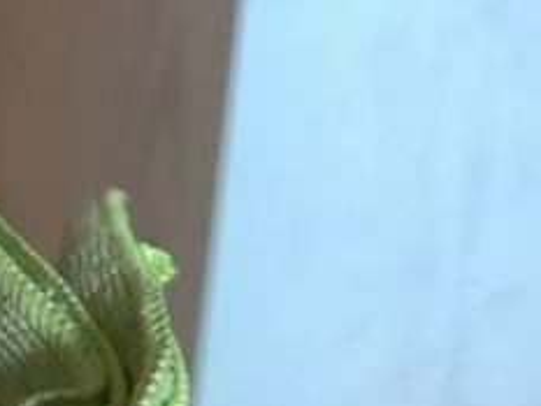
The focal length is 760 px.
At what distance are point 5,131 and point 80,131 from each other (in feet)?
0.17

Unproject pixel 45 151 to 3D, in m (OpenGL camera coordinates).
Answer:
(-0.080, 0.018, -0.260)

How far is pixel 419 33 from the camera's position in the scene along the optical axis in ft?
1.59

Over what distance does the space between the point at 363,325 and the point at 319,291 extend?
3.3cm

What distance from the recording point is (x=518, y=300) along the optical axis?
1.556 feet

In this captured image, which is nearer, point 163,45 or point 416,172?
point 163,45

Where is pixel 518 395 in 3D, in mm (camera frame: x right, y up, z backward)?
(139, -112, -472)

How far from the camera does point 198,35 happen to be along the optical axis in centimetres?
40.3

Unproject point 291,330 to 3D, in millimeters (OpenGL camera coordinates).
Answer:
(11, -80, -483)

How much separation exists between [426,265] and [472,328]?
4.5 centimetres

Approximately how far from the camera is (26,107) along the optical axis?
0.803 feet

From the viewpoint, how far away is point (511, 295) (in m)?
0.47

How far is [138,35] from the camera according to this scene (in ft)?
1.08

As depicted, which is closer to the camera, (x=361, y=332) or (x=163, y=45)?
(x=163, y=45)

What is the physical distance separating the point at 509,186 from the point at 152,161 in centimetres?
22.4

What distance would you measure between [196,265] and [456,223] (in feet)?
0.51

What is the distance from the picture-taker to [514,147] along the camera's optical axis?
18.79 inches

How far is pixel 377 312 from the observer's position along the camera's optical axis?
0.48 m

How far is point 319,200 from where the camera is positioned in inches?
19.14

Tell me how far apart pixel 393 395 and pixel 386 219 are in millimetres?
107
